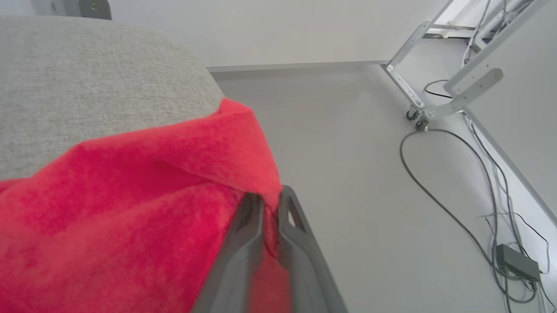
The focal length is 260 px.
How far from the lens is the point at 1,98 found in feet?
0.496

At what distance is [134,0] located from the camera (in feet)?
1.383

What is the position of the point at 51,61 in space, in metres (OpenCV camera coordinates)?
(-0.167, -0.070, 0.174)

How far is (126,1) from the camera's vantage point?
418 millimetres

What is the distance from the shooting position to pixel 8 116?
148 mm

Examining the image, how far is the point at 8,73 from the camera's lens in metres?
0.160

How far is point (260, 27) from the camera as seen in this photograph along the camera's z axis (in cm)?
58.2

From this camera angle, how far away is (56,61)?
0.175 metres

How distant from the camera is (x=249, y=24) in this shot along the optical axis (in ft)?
1.849

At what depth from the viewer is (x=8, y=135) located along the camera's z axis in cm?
14.3
